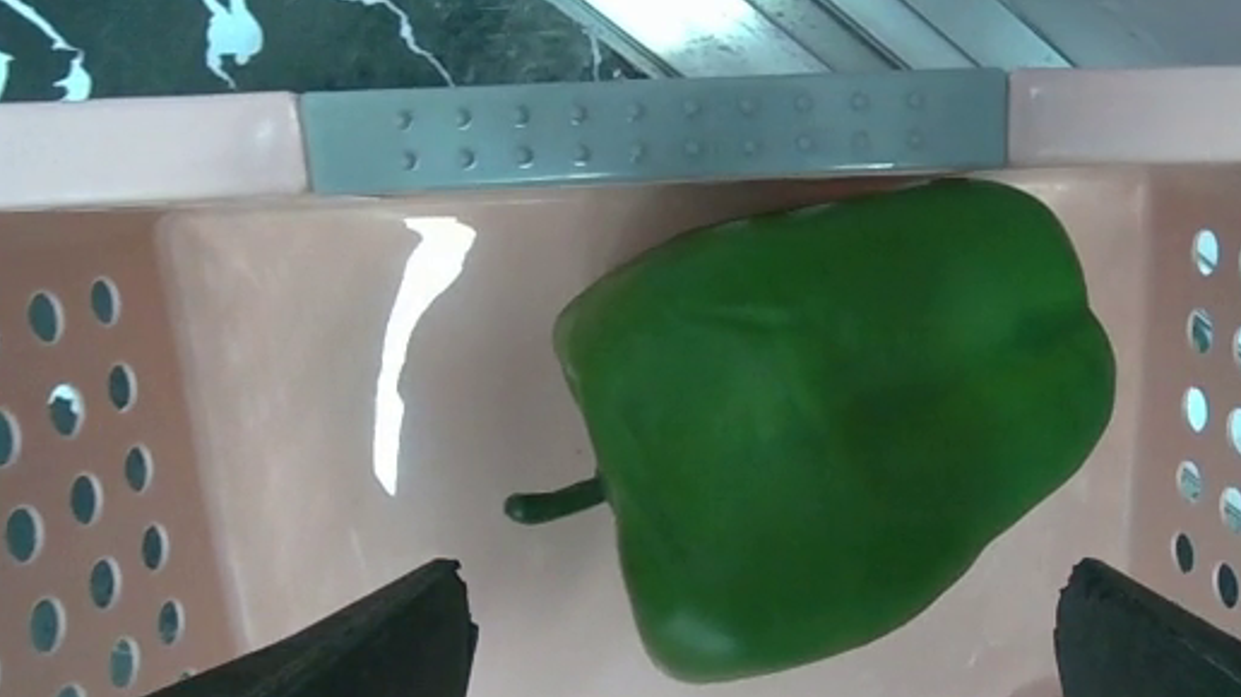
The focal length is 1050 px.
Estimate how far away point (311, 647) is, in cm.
10.7
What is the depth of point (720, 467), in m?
0.149
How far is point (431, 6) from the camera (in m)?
0.187
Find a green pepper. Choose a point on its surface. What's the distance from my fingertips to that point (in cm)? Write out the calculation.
Where the fingertips would meet: pixel (760, 584), depth ≈ 14.9 cm
Green pepper: pixel (838, 361), depth ≈ 14.8 cm
Ahead = object depth − fingertip depth = 14.8 − 14.9 = -0.1 cm
Right of the fingertips ≈ 1.1 cm
Down from the fingertips ≈ -3.2 cm
Distance = √(ahead² + right² + down²) = √((-0.1)² + 1.1² + (-3.2)²) = 3.4 cm
